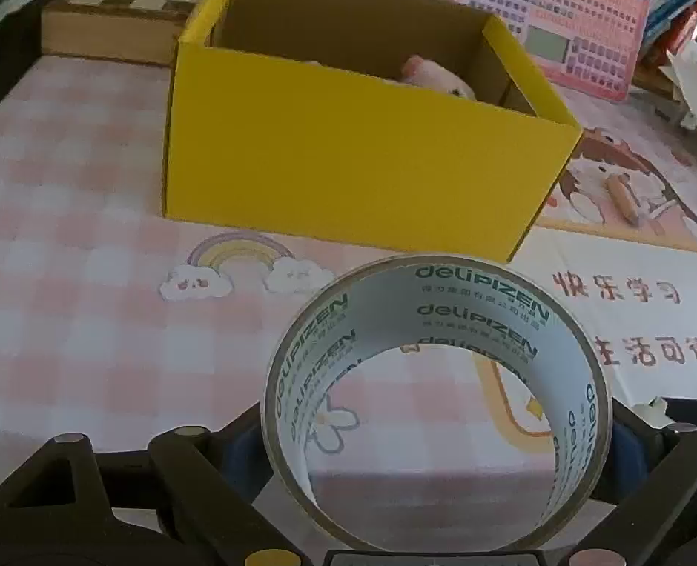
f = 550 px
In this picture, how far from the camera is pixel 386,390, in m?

Pixel 386,390 appears at a camera distance of 0.294 m.

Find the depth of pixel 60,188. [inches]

Looking through the camera, pixel 60,188 is about 13.2 in away.

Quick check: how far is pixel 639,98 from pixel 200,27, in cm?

From pixel 639,98 to pixel 200,27 it is 76.0 cm.

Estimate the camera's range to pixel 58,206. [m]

Pixel 58,206 sits 0.323 m from the camera.

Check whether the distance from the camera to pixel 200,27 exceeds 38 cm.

no

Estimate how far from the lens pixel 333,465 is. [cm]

From where the picture was taken, pixel 333,465 is about 25.5 cm away.

